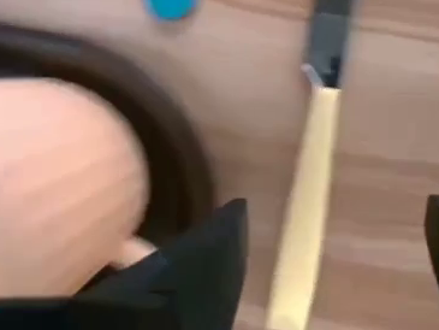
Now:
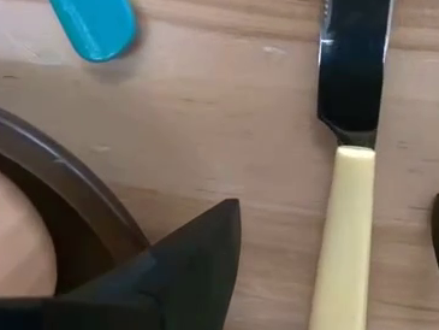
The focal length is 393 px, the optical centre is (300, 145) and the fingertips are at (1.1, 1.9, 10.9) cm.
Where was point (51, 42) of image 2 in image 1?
[135, 6]
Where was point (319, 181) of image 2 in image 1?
[297, 116]
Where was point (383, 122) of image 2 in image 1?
[345, 74]
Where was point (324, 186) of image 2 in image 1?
[299, 118]
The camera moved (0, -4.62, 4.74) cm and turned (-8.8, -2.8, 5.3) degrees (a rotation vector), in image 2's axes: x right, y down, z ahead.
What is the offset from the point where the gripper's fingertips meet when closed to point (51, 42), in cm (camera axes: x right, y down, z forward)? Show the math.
In image 1: (135, 6)
Lens distortion: small
Without the rotation = (135, 6) rotated by (8.8, 2.8, -5.3) degrees = (132, -46)
Disparity in y = -46 − 42 = -88 px
Pixels from centre = -46 − 145 = -191 px
Depth = (focal length × move down − pixels from centre × move ahead) ÷ disparity = (393 × (-4.62) − (-191) × 4.74) ÷ (-88) = (-1815.66 − (-905.34)) ÷ (-88) = -910.32 ÷ (-88) = 10.3 cm
Right of the camera = (x − centre x) × depth ÷ focal length = (51 − 300) × 10.3 ÷ 393 = -6.5 cm
Down from the camera = (y − centre y) × depth ÷ focal length = (42 − 145) × 10.3 ÷ 393 = -2.7 cm
Offset = (right, down, depth) − fingertips = (-6.5, -2.7, 10.3) − (1.1, 1.9, 10.9) = (-7.6, -4.6, -0.6) cm
Would closing now pinch that exact spot? no
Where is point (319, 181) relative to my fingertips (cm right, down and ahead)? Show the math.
In image 1: (297, 116)
Lens distortion: small
Without the rotation = (297, 116) rotated by (8.8, 2.8, -5.3) degrees = (311, 54)
Disparity in y = 54 − 181 = -127 px
Pixels from centre = 54 − 145 = -91 px
Depth = (focal length × move down − pixels from centre × move ahead) ÷ disparity = (393 × (-4.62) − (-91) × 4.74) ÷ (-127) = (-1815.66 − (-431.34)) ÷ (-127) = -1384.32 ÷ (-127) = 10.9 cm
Right of the camera = (x − centre x) × depth ÷ focal length = (319 − 300) × 10.9 ÷ 393 = 0.5 cm
Down from the camera = (y − centre y) × depth ÷ focal length = (181 − 145) × 10.9 ÷ 393 = 1.0 cm
Offset = (right, down, depth) − fingertips = (0.5, 1.0, 10.9) − (1.1, 1.9, 10.9) = (-0.6, -0.9, 0.0) cm
Would closing now pinch that exact spot? yes
